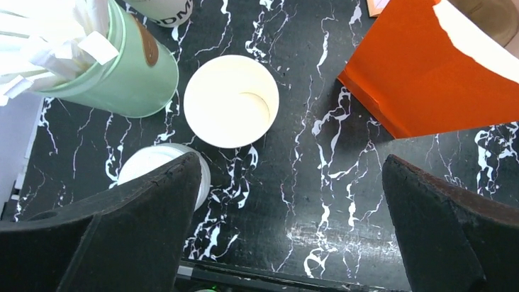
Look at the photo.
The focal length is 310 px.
For the green cup seen at (128, 86) to end up at the orange bag seen at (437, 81), does it shift right or left?
=> right
i'm wondering: would 1.3 in forward leave the fingertips short of the orange bag seen at (437, 81)? Reply YES or NO.
=> YES
